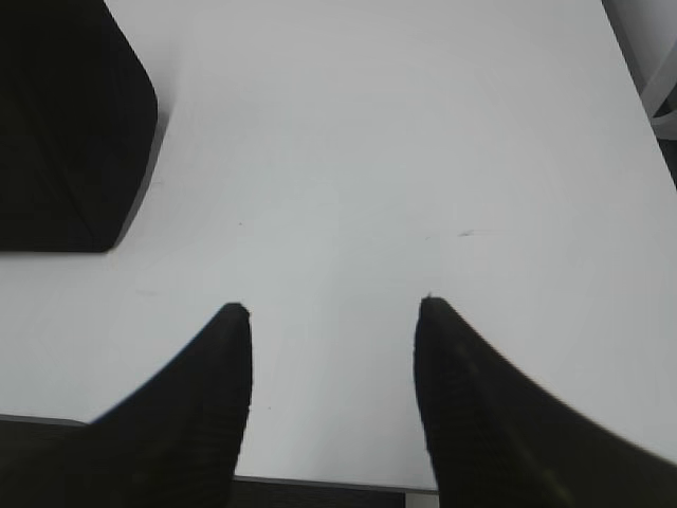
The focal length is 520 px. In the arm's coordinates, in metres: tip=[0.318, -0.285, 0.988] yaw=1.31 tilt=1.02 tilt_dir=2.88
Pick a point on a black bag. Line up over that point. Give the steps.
Black bag: pixel (78, 101)
Spot straight below the gripper: (331, 492)
Gap right in the image ≈ -0.155 m
Gap up in the image ≈ 0.208 m
Image right, in the arm's axes = (cos(yaw), sin(yaw)) = (cos(1.31), sin(1.31)) = (0.258, 0.966)
Image up, in the arm's axes = (-sin(yaw), cos(yaw)) = (-0.966, 0.258)
Move = gap right · image right + gap up · image up = -0.155 · (0.258, 0.966) + 0.208 · (-0.966, 0.258) = (-0.241, -0.096) m
Goal = tip + move = (0.318, -0.285) + (-0.241, -0.096) = (0.077, -0.381) m
Distance to move = √((-0.241)² + (-0.096)²) = 0.259 m
Lined up before moving (within 0.02 m)? 0.259 ≥ 0.02, so no
